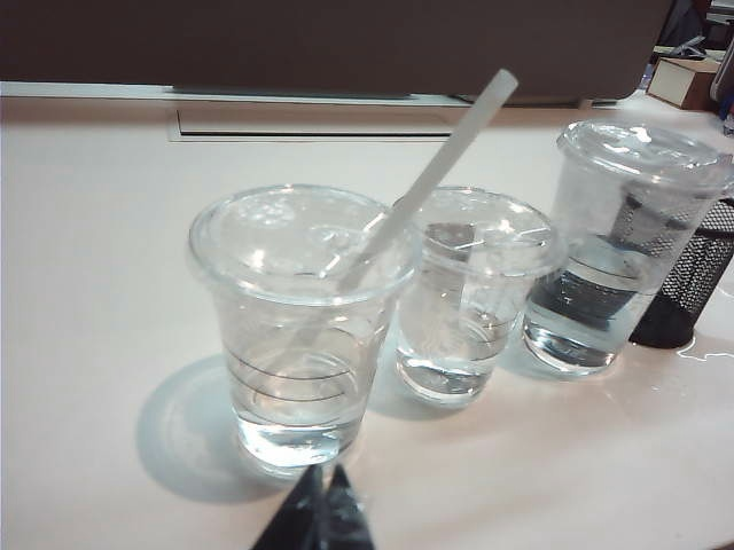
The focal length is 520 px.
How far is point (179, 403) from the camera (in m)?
0.29
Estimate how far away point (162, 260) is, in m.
0.40
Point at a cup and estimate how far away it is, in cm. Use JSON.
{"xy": [271, 249], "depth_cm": 21.0}
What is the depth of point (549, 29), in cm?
81.6
